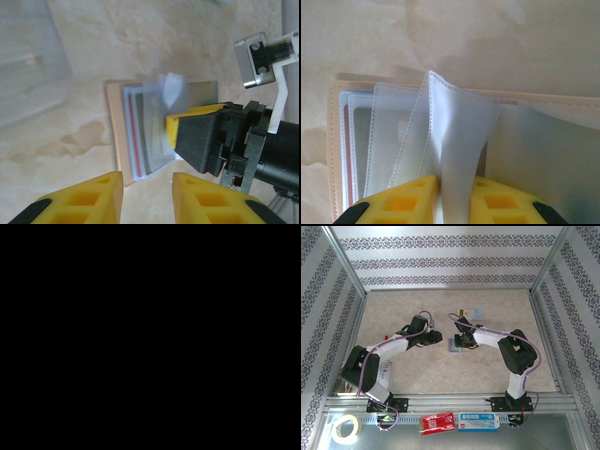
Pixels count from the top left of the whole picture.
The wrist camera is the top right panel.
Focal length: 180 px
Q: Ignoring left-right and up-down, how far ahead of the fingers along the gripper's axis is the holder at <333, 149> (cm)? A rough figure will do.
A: That'd be 2 cm.
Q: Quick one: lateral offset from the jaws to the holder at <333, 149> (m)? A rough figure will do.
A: Close to 0.07 m left.
